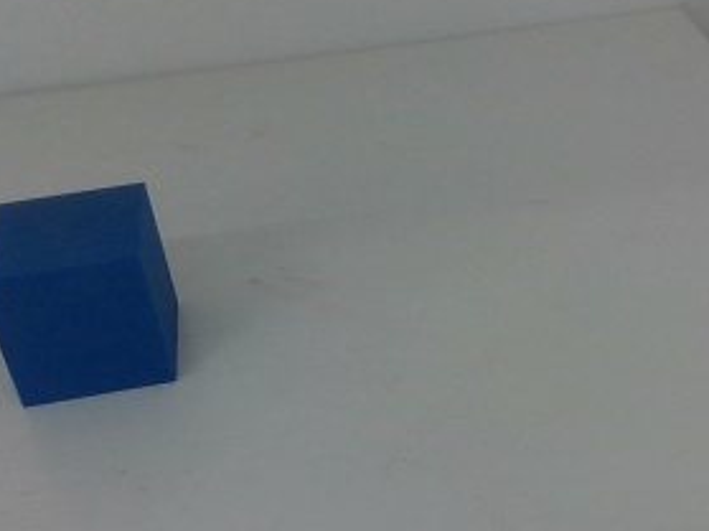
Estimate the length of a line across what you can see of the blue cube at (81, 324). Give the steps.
True size ≈ 6.8 cm
Opposite edges: (60, 197), (93, 395)
Apparent size = √((93 - 60)² + (395 - 197)²) = 201 px
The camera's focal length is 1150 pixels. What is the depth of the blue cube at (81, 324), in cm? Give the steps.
Depth = focal length · true size / apparent size = 1150 · 6.8 / 201 = 38.9 cm
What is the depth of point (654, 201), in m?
0.459
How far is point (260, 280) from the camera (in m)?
0.439
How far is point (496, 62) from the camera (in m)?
0.594
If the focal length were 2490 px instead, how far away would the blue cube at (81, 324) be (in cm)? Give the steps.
Depth = focal length · true size / apparent size = 2490 · 6.8 / 201 = 84.2 cm
